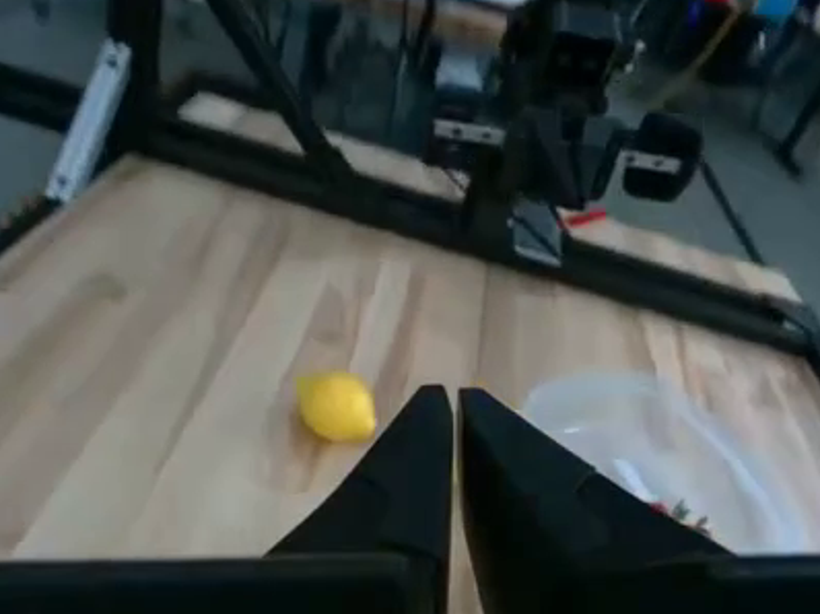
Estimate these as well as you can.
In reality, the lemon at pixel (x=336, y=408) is 0.047 meters wide.
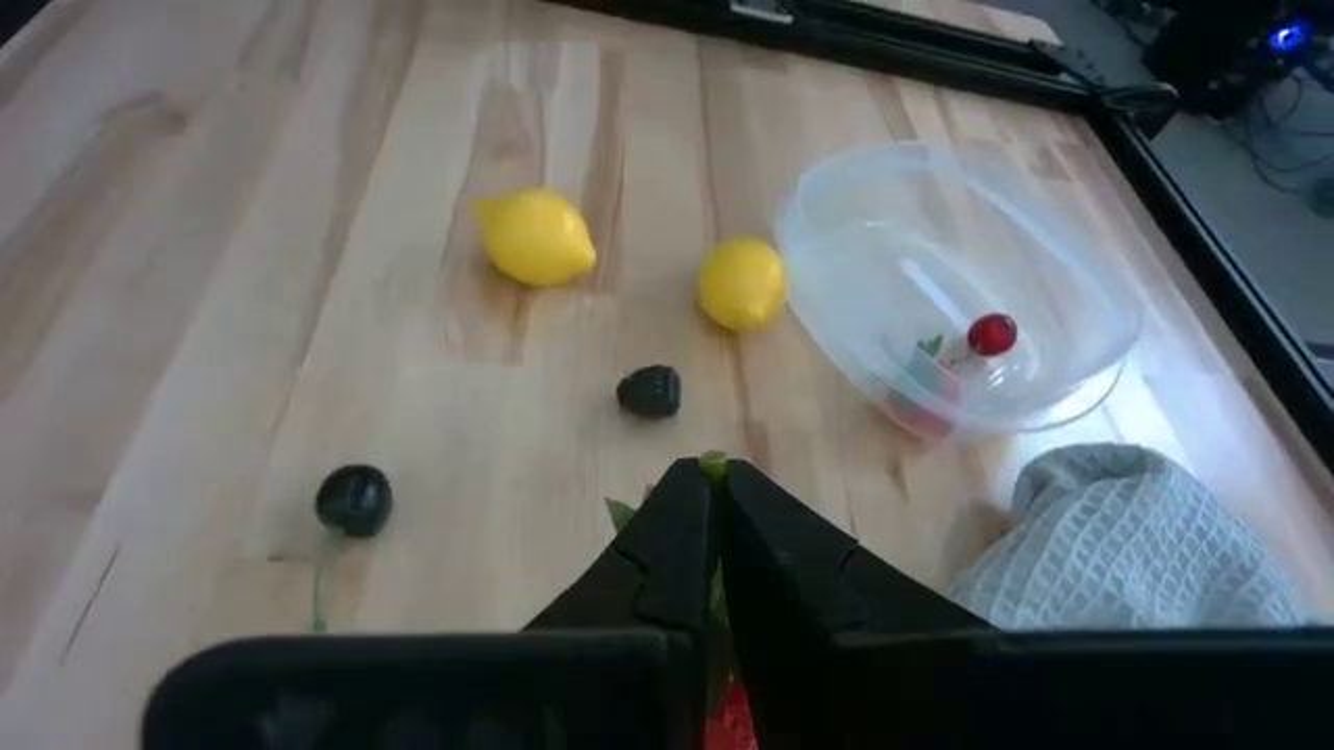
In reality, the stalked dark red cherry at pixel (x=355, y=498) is 0.024 meters wide.
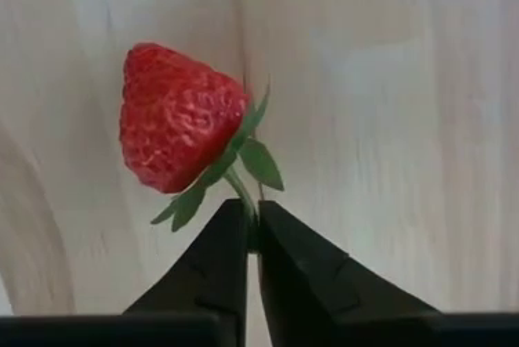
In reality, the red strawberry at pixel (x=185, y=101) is 0.029 meters wide.
